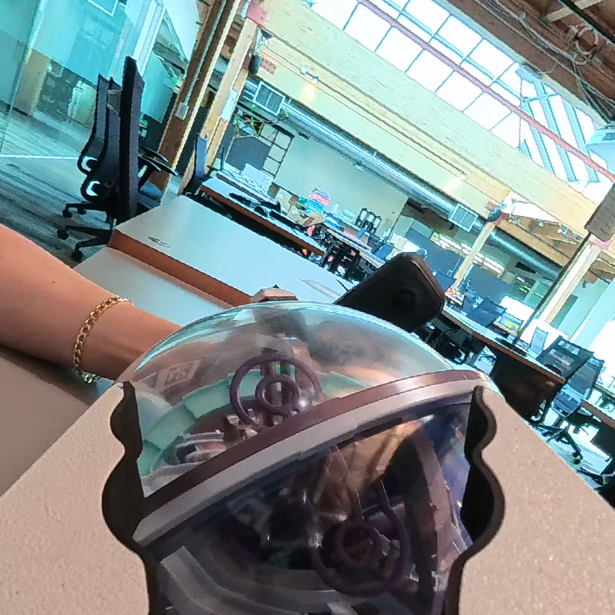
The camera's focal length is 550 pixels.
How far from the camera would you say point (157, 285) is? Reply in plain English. Along the camera's viewing axis, point (157, 285) is 75.1 cm out.
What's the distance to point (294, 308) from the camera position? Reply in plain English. The camera sees point (294, 308) at a depth of 17.4 cm.
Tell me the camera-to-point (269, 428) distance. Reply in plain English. The estimated depth of point (269, 428) from the camera is 12.9 cm.
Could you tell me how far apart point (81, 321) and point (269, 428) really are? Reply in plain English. Going straight from point (81, 321) to point (269, 428) covers 28.8 cm.
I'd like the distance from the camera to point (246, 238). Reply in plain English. Looking through the camera, point (246, 238) is about 162.3 cm away.
